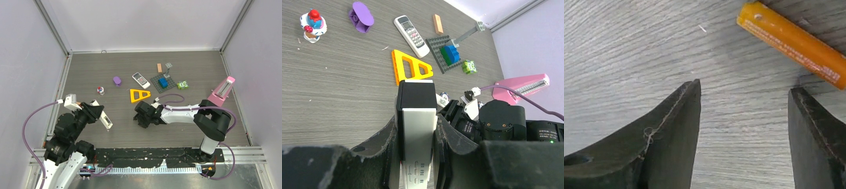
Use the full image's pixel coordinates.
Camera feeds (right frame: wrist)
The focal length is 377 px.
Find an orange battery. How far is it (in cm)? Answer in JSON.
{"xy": [797, 44], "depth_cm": 12.6}
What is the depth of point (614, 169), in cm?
6.6
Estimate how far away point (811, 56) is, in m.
0.125
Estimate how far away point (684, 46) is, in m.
0.172
